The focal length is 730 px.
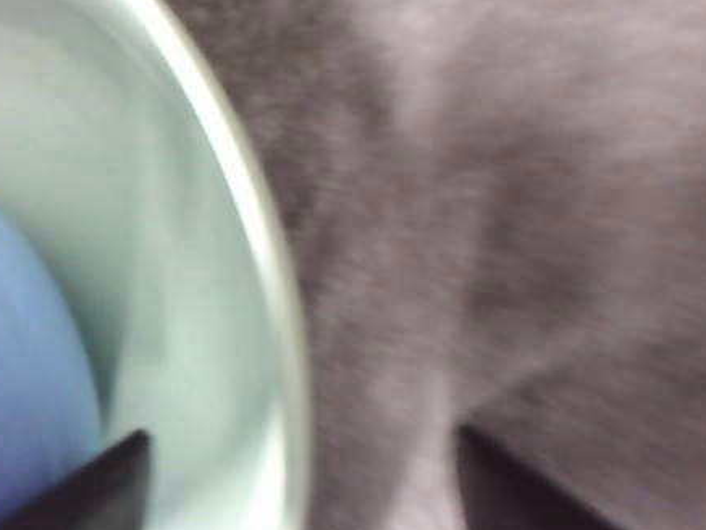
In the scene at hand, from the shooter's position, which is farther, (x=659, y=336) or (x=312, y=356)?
(x=312, y=356)

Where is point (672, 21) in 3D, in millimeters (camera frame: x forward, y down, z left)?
(99, -31, -41)

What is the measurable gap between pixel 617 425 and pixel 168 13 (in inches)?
3.76

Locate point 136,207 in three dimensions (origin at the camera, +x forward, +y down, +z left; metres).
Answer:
(0.133, -0.011, 0.040)

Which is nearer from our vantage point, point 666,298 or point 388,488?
point 666,298

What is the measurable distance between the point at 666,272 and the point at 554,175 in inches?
0.80

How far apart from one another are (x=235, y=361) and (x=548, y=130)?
66mm

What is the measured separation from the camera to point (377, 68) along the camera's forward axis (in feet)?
0.383

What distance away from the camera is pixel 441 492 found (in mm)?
126

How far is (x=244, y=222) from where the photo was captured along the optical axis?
4.72 inches

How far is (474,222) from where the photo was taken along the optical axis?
4.52 inches

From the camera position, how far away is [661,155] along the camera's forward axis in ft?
0.336

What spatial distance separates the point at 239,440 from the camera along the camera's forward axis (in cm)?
13.4

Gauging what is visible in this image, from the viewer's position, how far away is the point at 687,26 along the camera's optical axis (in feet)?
0.322

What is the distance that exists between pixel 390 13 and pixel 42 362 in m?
0.074

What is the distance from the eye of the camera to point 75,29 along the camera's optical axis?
12.9 centimetres

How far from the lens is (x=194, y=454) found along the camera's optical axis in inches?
5.50

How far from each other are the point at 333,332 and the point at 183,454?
0.041m

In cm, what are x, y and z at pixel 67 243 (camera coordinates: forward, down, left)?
(14.2, -0.4, 5.7)

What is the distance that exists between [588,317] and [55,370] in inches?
3.13

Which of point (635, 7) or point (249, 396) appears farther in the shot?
point (249, 396)
